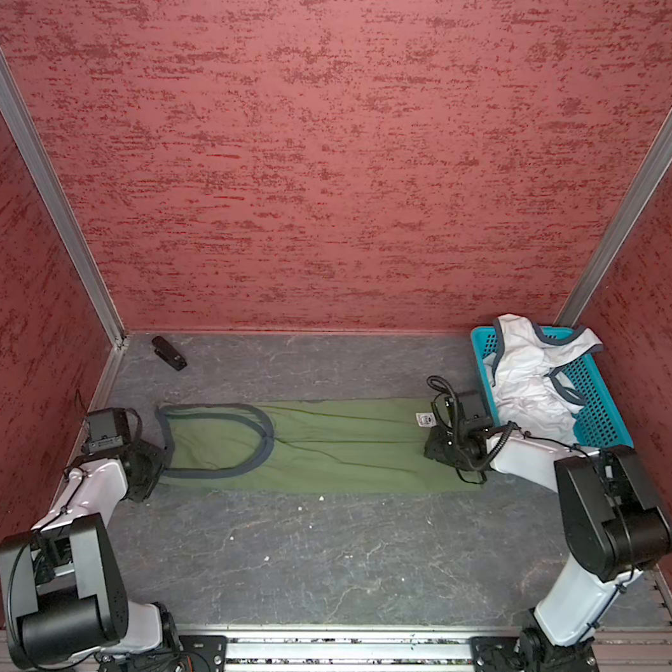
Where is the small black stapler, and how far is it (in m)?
(161, 346), 1.171 m
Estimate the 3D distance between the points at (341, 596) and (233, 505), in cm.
27.5
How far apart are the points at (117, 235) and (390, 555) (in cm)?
90.2
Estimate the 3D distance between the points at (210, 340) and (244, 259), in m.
0.254
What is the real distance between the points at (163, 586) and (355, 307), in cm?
77.1
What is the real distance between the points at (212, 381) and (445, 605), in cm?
70.8
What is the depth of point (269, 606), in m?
0.812
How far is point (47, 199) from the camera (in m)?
0.948
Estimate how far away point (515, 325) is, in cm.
110.4
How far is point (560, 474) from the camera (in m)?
0.539
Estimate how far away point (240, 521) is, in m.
0.910
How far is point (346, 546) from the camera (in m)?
0.882
